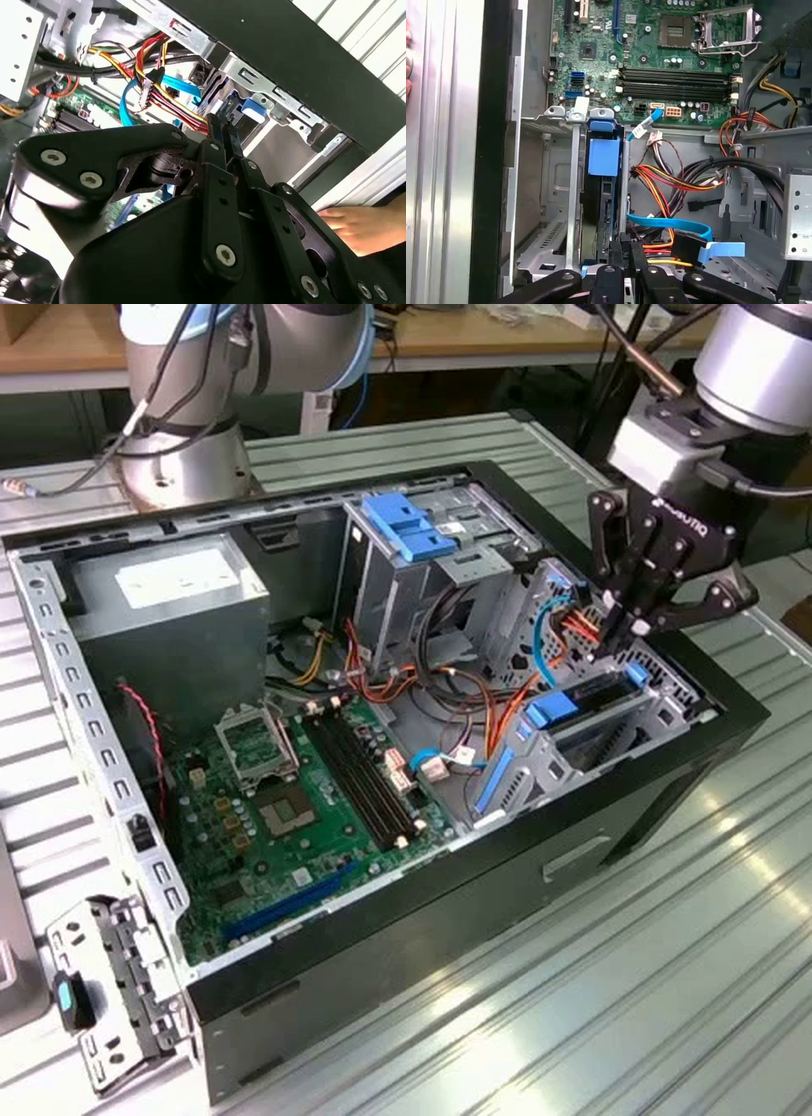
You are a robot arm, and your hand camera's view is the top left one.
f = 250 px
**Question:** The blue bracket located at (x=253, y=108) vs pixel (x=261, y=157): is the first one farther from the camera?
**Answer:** No.

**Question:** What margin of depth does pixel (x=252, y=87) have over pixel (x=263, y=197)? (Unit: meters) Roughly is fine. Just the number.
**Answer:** 0.06

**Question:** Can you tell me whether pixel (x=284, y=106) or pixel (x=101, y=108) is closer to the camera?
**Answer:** pixel (x=284, y=106)

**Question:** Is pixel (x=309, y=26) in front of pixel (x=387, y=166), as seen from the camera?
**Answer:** Yes.

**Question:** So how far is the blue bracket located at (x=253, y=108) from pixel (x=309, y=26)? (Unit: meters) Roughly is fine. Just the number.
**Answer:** 0.06

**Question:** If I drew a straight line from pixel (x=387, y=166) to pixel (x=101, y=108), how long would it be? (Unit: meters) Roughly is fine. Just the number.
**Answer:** 0.43

